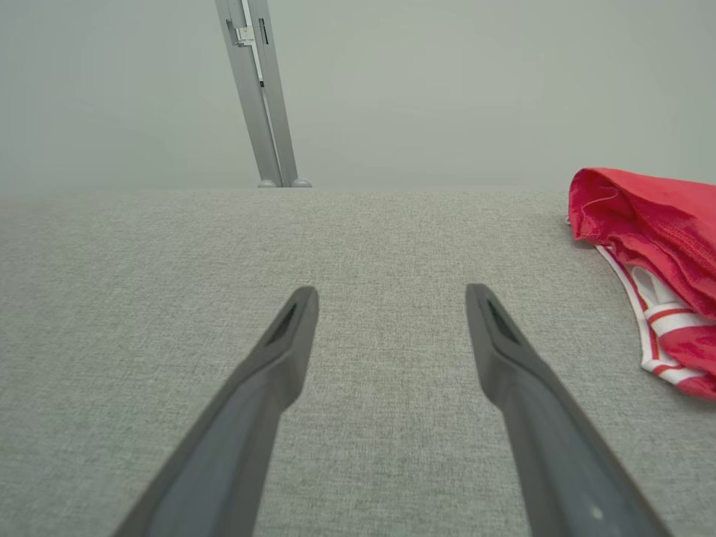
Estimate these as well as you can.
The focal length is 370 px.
nearer item, the point at (468, 145) vs the point at (318, 355) ... point at (318, 355)
the point at (280, 147) ↔ the point at (468, 145) distance (cm) ... 34.0
the point at (659, 62) depth from viewpoint (cm) ... 53.2
the point at (103, 74) camera depth (cm) ... 63.6
the point at (280, 147) distance from viewpoint (cm) ... 68.6
